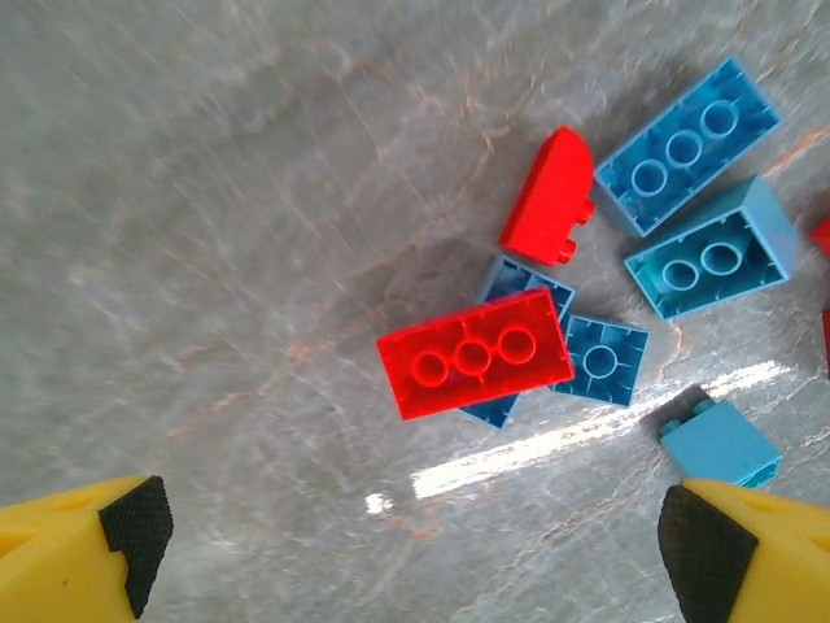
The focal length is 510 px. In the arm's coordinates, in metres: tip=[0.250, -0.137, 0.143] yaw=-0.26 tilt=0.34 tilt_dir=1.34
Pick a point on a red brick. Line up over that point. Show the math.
Red brick: pixel (472, 353)
Going straight down, the gripper lands at: (419, 380)
Offset right in the image ≈ 0.019 m
Offset up in the image ≈ 0.010 m
Image right, in the arm's axes = (cos(yaw), sin(yaw)) = (cos(-0.26), sin(-0.26)) = (0.966, -0.257)
Image up, in the arm's axes = (-sin(yaw), cos(yaw)) = (0.257, 0.966)
Move = offset right × image right + offset up × image up = 0.019 × (0.966, -0.257) + 0.010 × (0.257, 0.966) = (0.021, 0.005) m
Goal = tip + move = (0.250, -0.137) + (0.021, 0.005) = (0.271, -0.132) m
Length of the move = √(0.021² + 0.005²) = 0.022 m
Lined up before the move (within 0.02 m)? 0.022 ≥ 0.02, so no
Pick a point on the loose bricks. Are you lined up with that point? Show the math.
Loose bricks: pixel (710, 260)
Going straight down, the gripper lands at: (419, 380)
Offset right in the image ≈ 0.111 m
Offset up in the image ≈ 0.042 m
Image right, in the arm's axes = (cos(yaw), sin(yaw)) = (cos(-0.26), sin(-0.26)) = (0.966, -0.257)
Image up, in the arm's axes = (-sin(yaw), cos(yaw)) = (0.257, 0.966)
Move = offset right × image right + offset up × image up = 0.111 × (0.966, -0.257) + 0.042 × (0.257, 0.966) = (0.118, 0.012) m
Goal = tip + move = (0.250, -0.137) + (0.118, 0.012) = (0.368, -0.125) m
Length of the move = √(0.118² + 0.012²) = 0.119 m
Lined up (within 0.02 m)? 0.119 ≥ 0.02, so no
